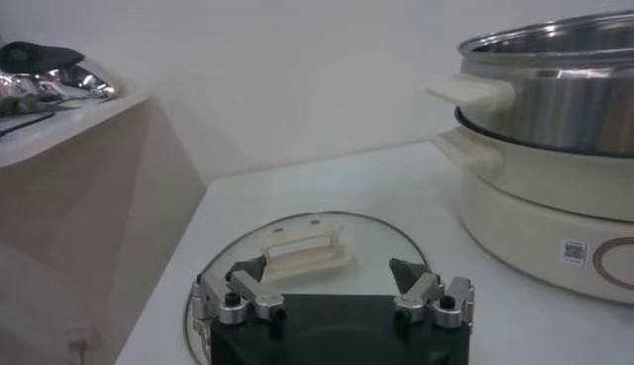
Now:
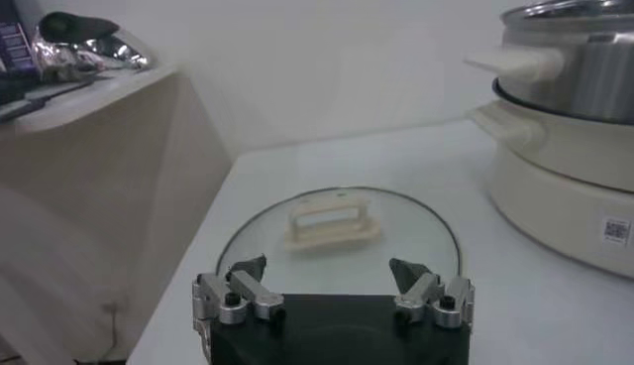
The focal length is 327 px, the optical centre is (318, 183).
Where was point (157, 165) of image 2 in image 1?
[127, 193]
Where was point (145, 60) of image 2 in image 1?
[112, 89]
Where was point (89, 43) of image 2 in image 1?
[52, 73]
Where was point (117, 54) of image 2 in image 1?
[82, 83]
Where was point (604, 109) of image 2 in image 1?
[554, 138]
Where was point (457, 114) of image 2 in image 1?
[427, 135]
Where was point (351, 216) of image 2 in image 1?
[323, 245]
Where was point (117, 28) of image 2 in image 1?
[82, 57]
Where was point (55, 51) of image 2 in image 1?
[16, 81]
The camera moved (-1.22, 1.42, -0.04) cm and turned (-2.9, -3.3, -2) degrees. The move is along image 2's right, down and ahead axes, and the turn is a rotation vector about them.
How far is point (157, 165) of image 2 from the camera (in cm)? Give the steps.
Match in image 1: (127, 193)
Lens distortion: small
Corrected for the turn = (127, 193) rotated by (2.9, 3.3, 2) degrees = (151, 170)
Parallax in x = 151 - 157 = -6 px, too small to triangulate
Depth by eye: about 73.9 cm
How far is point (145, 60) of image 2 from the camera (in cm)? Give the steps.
Match in image 1: (112, 89)
Lens distortion: small
Corrected for the turn = (112, 89) rotated by (2.9, 3.3, 2) degrees = (138, 68)
Parallax in y = 68 - 60 = 8 px, too small to triangulate
Depth by eye: about 57.3 cm
